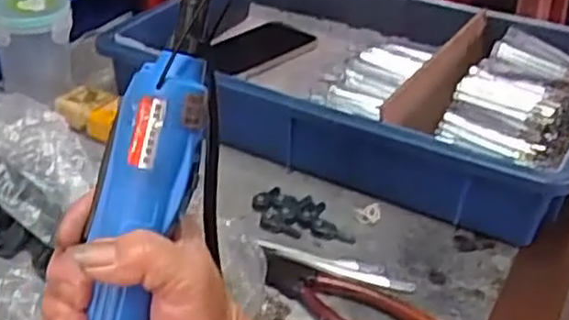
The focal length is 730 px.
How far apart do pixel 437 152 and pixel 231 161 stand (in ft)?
0.60

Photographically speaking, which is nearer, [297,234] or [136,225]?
[136,225]

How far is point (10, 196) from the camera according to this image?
20.50 inches

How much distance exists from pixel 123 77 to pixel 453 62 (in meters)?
0.30

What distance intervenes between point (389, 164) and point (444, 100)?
0.394ft

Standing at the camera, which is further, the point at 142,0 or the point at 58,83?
the point at 142,0

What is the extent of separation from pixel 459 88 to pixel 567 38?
115 millimetres

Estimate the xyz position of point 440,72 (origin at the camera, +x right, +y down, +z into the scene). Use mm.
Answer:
(134, -76, 648)

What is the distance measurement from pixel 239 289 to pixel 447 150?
19.0 centimetres

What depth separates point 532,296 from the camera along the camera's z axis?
20.40 inches

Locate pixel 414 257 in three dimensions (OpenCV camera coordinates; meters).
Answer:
(0.095, 0.071, 0.550)

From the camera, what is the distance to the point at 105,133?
652 mm

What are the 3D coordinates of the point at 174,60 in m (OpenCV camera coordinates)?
(-0.047, -0.042, 0.308)

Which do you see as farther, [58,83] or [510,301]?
[58,83]

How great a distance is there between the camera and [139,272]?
0.30 metres

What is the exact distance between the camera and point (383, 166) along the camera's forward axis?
1.894 ft

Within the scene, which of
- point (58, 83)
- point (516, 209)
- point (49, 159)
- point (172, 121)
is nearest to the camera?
point (172, 121)

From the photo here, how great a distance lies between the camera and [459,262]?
0.55m

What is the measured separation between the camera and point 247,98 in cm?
59.5

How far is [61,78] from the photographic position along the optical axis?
2.308 feet

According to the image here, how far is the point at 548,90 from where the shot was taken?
660mm

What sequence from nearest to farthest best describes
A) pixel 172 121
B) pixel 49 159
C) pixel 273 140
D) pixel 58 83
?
pixel 172 121, pixel 49 159, pixel 273 140, pixel 58 83

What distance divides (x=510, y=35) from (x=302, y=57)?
20.7cm
